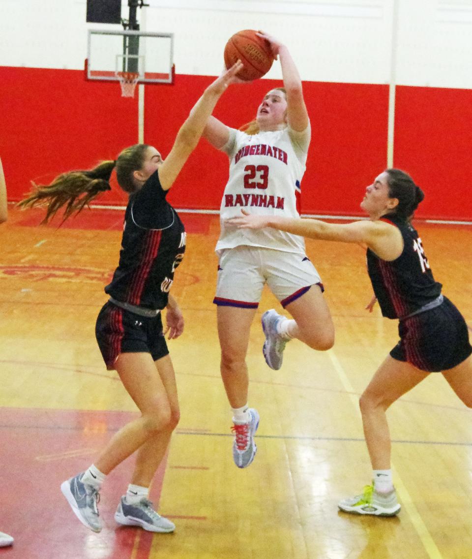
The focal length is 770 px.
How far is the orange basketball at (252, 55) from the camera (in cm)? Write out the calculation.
Edge pixels: (223, 56), (275, 57)
True span ~ 29.0 cm
Span in the image = sqrt((275 - 223)**2 + (57 - 56)**2) = 52 px
Depth = focal length * true span / span in the image = 770 * 29.0 / 52 = 429.4 cm
